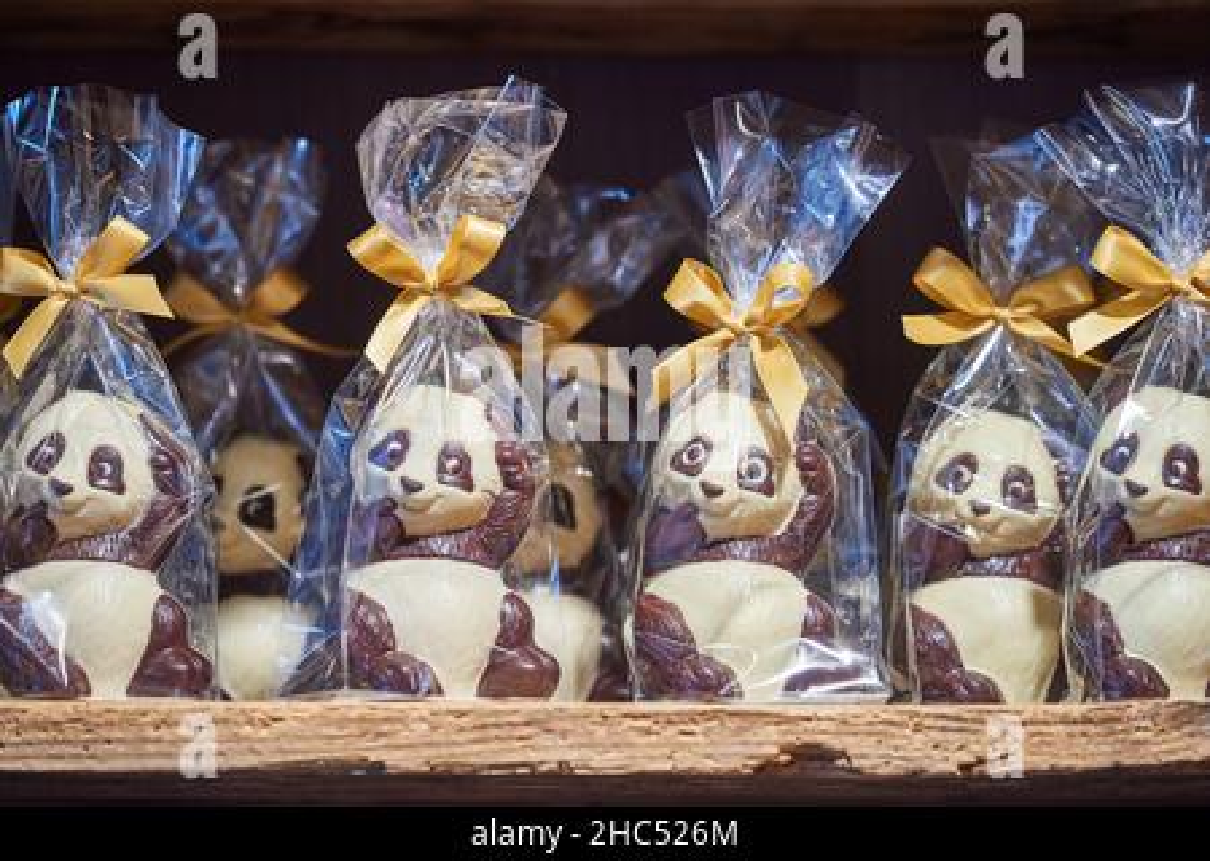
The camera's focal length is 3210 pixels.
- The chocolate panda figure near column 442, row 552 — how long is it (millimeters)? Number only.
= 128
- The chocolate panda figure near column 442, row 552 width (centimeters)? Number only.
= 7.3
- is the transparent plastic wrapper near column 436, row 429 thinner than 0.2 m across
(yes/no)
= yes
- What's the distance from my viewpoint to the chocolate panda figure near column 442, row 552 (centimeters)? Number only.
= 132.2
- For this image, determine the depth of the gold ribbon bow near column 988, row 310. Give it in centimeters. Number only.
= 140.2
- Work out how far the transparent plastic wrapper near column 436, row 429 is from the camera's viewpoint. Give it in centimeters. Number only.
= 132.6
